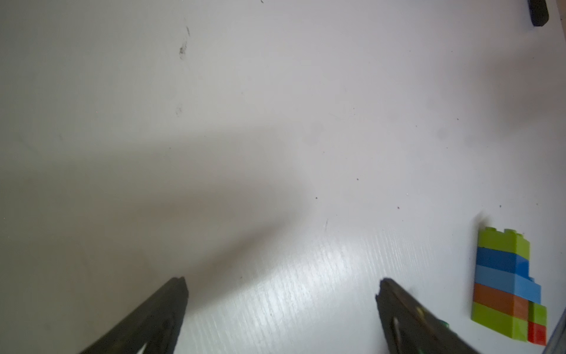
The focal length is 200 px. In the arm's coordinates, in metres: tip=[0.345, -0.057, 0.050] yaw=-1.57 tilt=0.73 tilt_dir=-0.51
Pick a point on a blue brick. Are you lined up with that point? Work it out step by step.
Blue brick: at (498, 279)
Spot straight below the gripper: (259, 266)
Offset right in the picture ≈ 0.261 m
Offset up in the picture ≈ -0.036 m
Picture right, in the arm's axes = (cos(yaw), sin(yaw)) = (cos(-1.57), sin(-1.57)) = (0.001, -1.000)
Picture up, in the arm's axes = (-sin(yaw), cos(yaw)) = (1.000, 0.001)
Move = offset right × picture right + offset up × picture up = 0.261 × (0.001, -1.000) + (-0.036) × (1.000, 0.001) = (-0.036, -0.261) m
New position = tip + move = (0.345, -0.057) + (-0.036, -0.261) = (0.309, -0.318) m
Distance to move = √((-0.036)² + (-0.261)²) = 0.263 m
Lined up (within 0.02 m)? 0.263 ≥ 0.02, so no
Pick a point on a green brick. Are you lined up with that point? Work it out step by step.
Green brick: at (508, 241)
Spot straight below the gripper: (259, 266)
Offset right in the picture ≈ 0.273 m
Offset up in the picture ≈ 0.001 m
Picture right, in the arm's axes = (cos(yaw), sin(yaw)) = (cos(-1.57), sin(-1.57)) = (0.001, -1.000)
Picture up, in the arm's axes = (-sin(yaw), cos(yaw)) = (1.000, 0.001)
Move = offset right × picture right + offset up × picture up = 0.273 × (0.001, -1.000) + 0.001 × (1.000, 0.001) = (0.001, -0.273) m
New position = tip + move = (0.345, -0.057) + (0.001, -0.273) = (0.346, -0.330) m
Distance to move = √(0.001² + (-0.273)²) = 0.273 m
Lined up (within 0.02 m)? 0.273 ≥ 0.02, so no
